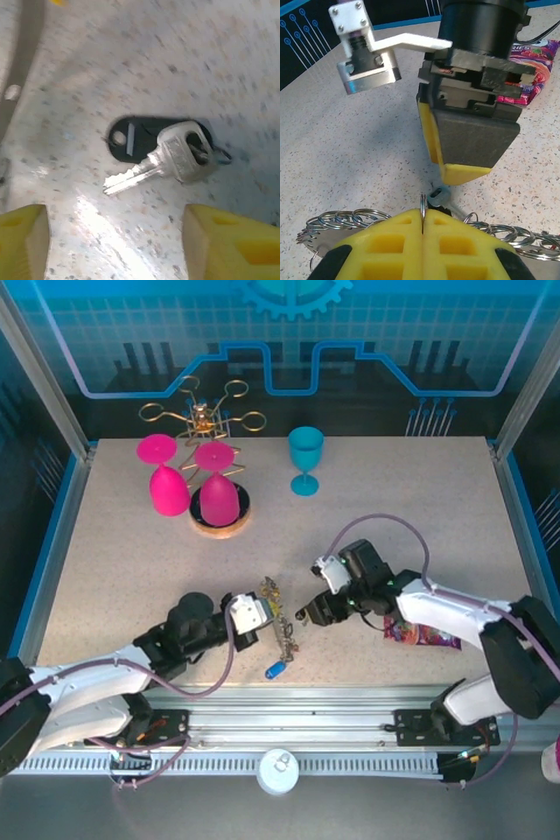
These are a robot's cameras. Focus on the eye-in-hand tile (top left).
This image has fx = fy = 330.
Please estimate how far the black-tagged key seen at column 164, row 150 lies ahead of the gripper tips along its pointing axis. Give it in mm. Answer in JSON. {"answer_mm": 56}
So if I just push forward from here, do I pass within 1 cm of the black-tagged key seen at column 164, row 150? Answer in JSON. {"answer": false}
